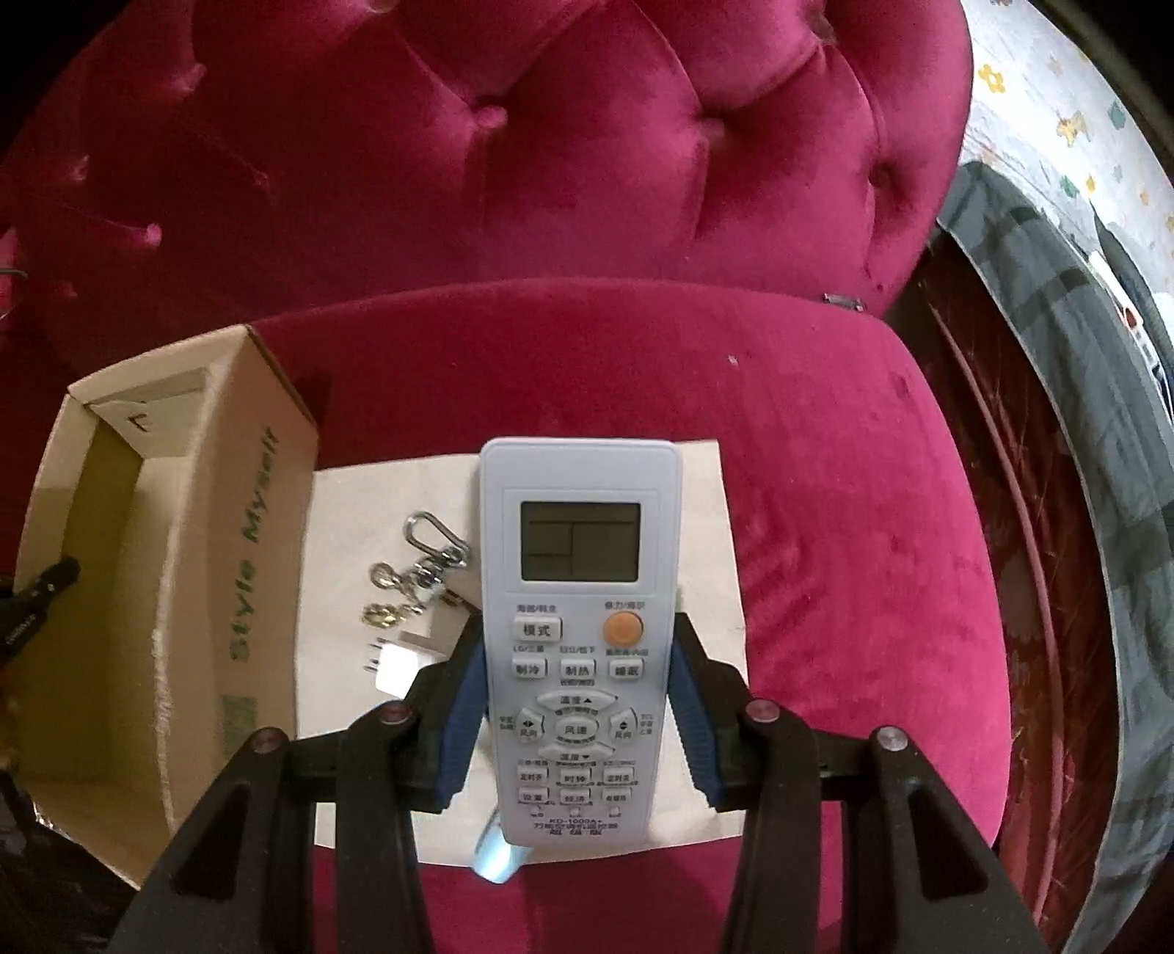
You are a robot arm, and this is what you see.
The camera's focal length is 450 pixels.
If the remote were put where the keychain is and the keychain where the remote is, would the keychain be moving away from the camera?
Answer:
no
If the camera's view of one object were obstructed by the other after lining them up, which would be getting obstructed, the keychain or the remote?
Answer:
the keychain
If you stood in front of the camera facing into its lens, which hand would be on the side of the cardboard box @ (x=202, y=604): left or right?
Answer:
right
